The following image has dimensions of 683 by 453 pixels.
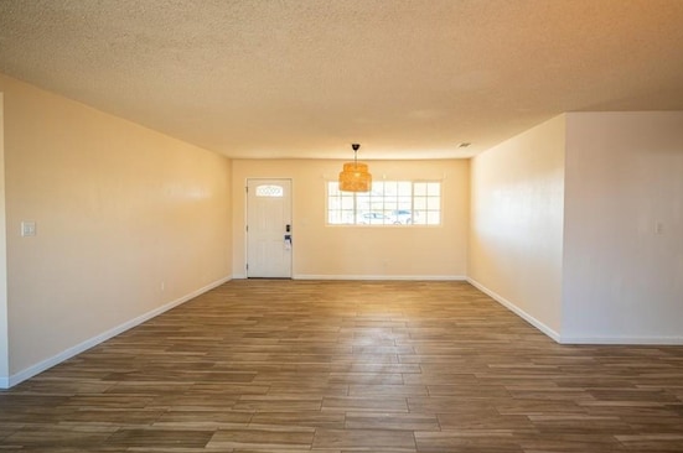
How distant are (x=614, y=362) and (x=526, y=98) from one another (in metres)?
2.66

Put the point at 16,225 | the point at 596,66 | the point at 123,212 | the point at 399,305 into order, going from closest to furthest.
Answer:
the point at 596,66, the point at 16,225, the point at 123,212, the point at 399,305

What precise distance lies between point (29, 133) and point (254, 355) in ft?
9.12

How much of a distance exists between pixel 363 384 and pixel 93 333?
9.67 feet

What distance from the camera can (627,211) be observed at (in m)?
3.82

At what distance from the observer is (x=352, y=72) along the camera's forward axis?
2.79 meters

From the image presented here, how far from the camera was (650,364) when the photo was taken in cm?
332

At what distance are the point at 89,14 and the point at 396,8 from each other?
5.44 ft

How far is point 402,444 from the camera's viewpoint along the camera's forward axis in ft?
7.35

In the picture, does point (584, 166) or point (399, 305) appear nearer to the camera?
point (584, 166)

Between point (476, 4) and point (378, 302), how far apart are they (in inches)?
181

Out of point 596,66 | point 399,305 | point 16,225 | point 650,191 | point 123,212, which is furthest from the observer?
point 399,305

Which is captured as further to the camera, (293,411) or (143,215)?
(143,215)

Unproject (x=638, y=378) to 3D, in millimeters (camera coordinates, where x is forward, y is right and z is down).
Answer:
(3042, 2569, 1310)

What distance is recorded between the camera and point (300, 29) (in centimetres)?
216

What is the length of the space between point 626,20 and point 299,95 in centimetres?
244

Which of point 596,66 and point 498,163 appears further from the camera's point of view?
point 498,163

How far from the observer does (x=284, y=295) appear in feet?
21.0

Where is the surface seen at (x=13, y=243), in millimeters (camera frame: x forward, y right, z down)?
(3142, -2650, 135)

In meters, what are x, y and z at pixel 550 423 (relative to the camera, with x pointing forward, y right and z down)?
(2.41, 1.41, 1.33)

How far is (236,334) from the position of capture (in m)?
4.34

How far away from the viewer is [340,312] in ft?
17.2

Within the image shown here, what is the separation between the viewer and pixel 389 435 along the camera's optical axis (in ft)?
7.67
